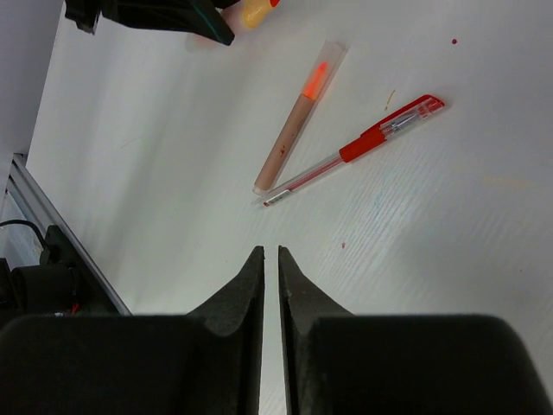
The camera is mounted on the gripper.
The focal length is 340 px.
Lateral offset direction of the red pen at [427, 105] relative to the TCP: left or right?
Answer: Right.
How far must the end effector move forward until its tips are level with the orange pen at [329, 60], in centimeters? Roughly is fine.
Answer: Around 15 cm.
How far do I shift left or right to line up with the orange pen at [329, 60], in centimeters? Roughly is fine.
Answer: Right 4 cm.
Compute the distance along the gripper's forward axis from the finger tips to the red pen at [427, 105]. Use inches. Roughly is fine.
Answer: Around 3 in.
